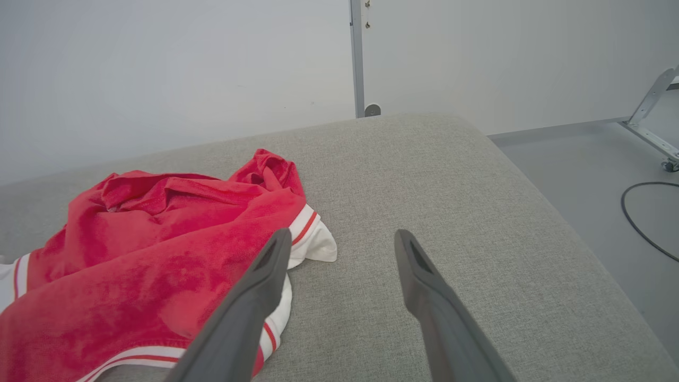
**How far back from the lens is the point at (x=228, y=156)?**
391 millimetres from the camera.

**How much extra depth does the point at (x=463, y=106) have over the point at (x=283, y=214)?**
The point at (x=463, y=106) sits 525 millimetres further back.

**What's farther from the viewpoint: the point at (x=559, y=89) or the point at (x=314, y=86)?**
The point at (x=559, y=89), I'd say.

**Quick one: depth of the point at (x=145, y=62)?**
Looks like 497 millimetres.

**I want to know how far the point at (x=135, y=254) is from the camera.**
Its depth is about 198 millimetres.

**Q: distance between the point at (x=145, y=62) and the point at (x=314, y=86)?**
roughly 334 millimetres

